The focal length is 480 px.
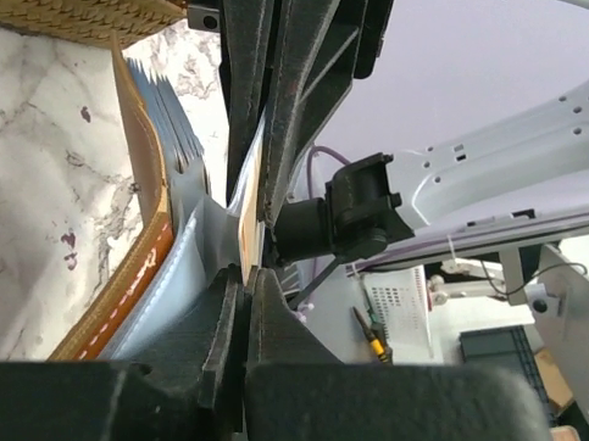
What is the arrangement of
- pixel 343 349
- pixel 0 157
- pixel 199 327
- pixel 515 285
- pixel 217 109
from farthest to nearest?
pixel 515 285 > pixel 343 349 > pixel 217 109 > pixel 0 157 > pixel 199 327

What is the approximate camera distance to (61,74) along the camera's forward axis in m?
0.260

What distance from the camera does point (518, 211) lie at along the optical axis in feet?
2.686

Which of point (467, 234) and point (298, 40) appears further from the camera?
point (467, 234)

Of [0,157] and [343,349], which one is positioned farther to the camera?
[343,349]

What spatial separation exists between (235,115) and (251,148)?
13 millimetres

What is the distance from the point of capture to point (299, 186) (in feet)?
2.228

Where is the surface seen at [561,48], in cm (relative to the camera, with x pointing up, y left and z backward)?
(23.3, -35.9, -65.7)

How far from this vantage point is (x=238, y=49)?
137 mm

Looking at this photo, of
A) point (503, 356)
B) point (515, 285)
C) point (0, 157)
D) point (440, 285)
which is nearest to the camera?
point (0, 157)

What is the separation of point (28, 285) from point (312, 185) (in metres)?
0.546

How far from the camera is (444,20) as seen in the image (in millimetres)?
661

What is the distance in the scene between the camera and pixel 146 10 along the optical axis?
10.24 inches

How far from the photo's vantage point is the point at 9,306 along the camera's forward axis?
0.199 m

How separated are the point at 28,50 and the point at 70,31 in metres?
0.024

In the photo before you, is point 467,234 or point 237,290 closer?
point 237,290

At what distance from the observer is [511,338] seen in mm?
2846

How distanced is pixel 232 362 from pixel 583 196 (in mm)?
845

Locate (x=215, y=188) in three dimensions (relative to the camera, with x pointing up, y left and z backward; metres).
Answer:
(0.029, 0.071, -0.425)

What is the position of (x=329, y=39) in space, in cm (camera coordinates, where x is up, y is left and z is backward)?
(6.3, -1.2, -16.6)

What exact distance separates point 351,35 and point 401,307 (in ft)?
2.904

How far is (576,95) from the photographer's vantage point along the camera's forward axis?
1.264 ft

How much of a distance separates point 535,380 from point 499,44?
8.038ft
